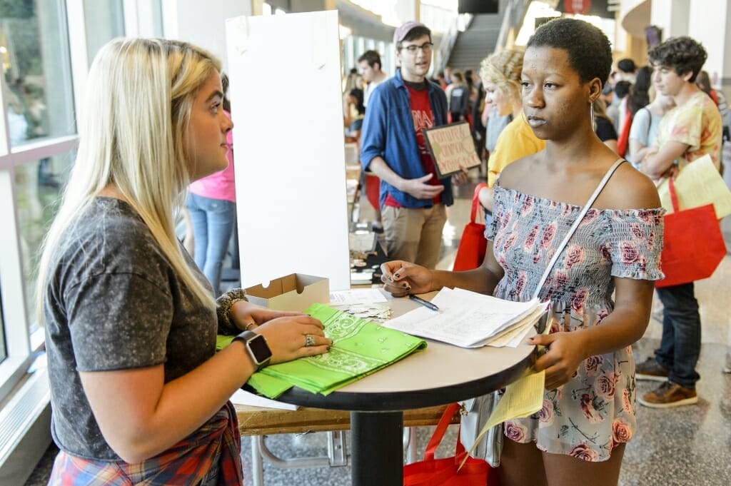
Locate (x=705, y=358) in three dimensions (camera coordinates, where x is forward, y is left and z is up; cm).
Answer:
(403, -196, -67)

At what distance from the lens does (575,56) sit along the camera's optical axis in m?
1.55

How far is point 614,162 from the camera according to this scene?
5.22ft

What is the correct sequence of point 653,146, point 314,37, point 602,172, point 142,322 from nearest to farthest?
point 142,322 → point 602,172 → point 314,37 → point 653,146

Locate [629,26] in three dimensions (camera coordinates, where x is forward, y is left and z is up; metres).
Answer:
(17.66, -6.67, 5.47)

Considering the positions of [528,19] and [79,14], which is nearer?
[79,14]

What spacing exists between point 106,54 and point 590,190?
3.43ft

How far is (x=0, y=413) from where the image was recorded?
9.30ft

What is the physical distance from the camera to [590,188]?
62.1 inches

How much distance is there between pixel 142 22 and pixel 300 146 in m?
3.70

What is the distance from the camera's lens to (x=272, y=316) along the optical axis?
4.71 ft

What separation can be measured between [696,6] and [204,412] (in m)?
9.88

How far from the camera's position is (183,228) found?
643 cm

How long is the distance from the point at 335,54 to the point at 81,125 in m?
1.16

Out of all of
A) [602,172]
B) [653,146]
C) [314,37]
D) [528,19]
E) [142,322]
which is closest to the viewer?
[142,322]

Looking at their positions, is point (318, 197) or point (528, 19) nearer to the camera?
point (318, 197)

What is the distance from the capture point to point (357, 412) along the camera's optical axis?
56.8 inches

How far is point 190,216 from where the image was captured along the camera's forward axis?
4.79 m

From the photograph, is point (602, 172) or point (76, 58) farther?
point (76, 58)

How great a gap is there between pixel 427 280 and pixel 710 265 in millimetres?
2068

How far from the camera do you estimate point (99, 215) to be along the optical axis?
1.05m

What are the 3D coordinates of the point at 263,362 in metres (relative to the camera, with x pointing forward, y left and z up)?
(1.17, 0.17, -0.20)

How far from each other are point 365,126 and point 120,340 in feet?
9.61
